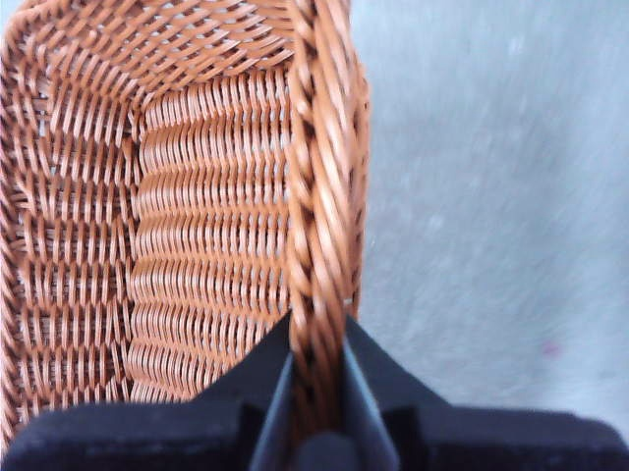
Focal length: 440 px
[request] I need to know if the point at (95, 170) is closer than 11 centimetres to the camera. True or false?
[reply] false
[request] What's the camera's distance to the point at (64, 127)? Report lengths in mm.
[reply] 242 millimetres
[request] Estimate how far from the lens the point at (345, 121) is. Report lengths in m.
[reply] 0.110 metres
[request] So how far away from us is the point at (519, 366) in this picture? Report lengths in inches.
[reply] 12.6 inches
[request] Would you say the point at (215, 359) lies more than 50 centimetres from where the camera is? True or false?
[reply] false
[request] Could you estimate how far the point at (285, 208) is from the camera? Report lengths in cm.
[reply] 20.2 centimetres
